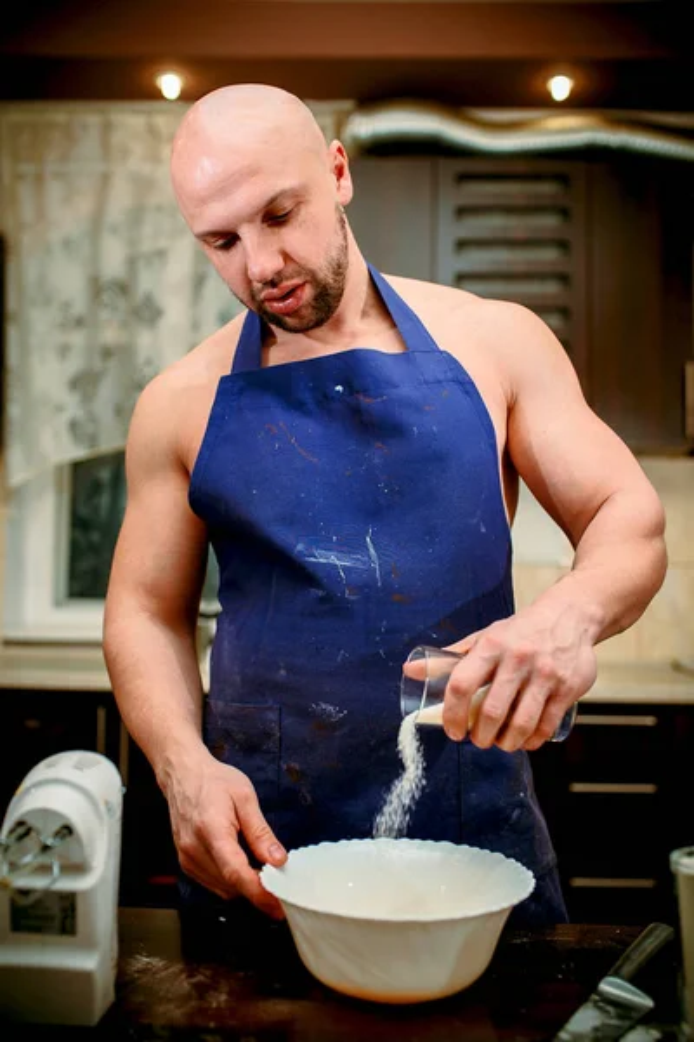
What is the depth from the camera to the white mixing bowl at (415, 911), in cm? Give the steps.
Edges: (261, 883), (535, 883)
True size across the view ≈ 24.4 cm
Size in pixels = 535 − 261 = 274 px
Focal length ≈ 1090 px
Distance from the camera = focal length × true size ÷ size in pixels = 1090 × 24.4 ÷ 274 = 97.1 cm
